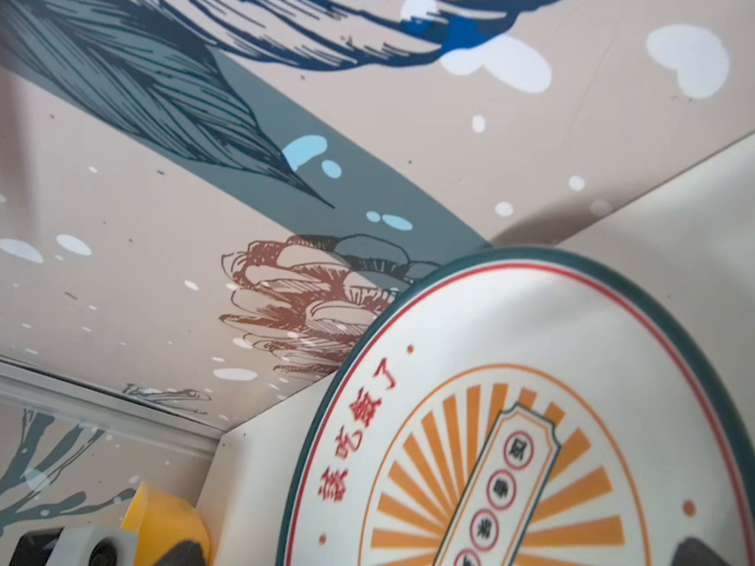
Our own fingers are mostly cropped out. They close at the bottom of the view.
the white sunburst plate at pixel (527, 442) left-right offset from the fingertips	right: 3 cm
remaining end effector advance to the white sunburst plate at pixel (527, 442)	5 cm
